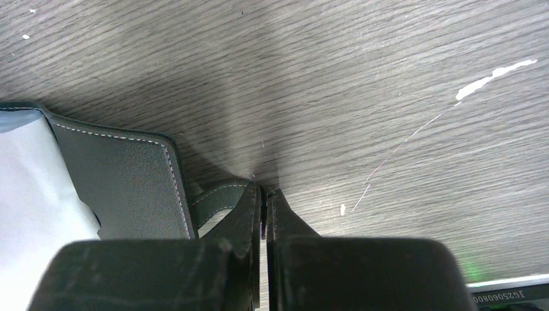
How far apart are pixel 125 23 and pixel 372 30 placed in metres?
0.093

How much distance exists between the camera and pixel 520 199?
5.83 inches

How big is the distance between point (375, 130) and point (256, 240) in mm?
81

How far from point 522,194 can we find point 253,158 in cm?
14.2

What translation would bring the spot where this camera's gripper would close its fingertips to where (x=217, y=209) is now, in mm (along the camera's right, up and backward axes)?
(-26, -9, -1)

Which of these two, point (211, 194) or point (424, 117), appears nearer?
point (424, 117)

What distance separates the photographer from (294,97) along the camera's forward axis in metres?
0.120

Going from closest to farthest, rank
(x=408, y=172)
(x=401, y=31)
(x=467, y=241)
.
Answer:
(x=401, y=31), (x=408, y=172), (x=467, y=241)

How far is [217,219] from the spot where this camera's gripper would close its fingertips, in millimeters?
33

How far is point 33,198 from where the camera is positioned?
0.122 metres

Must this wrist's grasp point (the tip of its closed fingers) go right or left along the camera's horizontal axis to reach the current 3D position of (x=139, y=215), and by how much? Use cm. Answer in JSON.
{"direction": "left", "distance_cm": 5.6}

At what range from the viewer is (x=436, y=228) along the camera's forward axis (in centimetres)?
16.2

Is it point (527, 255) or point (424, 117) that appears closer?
point (424, 117)

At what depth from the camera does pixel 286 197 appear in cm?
15.3

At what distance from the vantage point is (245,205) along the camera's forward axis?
11.1 centimetres

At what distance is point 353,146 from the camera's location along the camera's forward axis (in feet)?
0.436

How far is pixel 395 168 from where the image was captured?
0.139 metres

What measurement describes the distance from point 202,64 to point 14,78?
0.083 m

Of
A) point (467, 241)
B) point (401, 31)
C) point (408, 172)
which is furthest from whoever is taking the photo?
point (467, 241)

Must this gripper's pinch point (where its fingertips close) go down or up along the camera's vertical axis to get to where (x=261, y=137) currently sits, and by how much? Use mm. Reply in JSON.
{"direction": "up", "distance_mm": 28}

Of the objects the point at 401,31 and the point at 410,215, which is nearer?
the point at 401,31

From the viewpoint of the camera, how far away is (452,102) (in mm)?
119

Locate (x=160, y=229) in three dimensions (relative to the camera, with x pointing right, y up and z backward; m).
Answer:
(-0.050, -0.032, -0.126)

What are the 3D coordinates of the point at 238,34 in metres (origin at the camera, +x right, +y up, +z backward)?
(-0.012, 0.048, -0.107)

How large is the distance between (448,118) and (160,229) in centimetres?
13.8

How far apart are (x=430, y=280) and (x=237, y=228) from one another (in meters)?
0.064

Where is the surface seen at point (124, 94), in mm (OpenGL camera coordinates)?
(-64, 28, -122)
